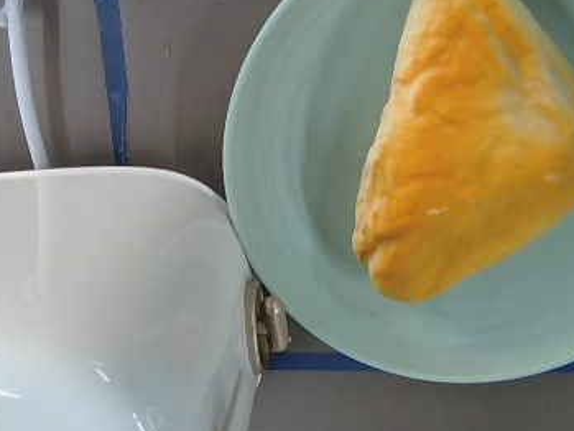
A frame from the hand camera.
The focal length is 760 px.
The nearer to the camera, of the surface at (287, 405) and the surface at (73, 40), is the surface at (73, 40).
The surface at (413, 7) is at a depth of 0.300 metres.
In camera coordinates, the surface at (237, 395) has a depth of 0.281 metres.
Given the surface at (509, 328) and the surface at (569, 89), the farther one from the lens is the surface at (509, 328).
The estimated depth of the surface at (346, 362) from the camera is 0.372 metres.
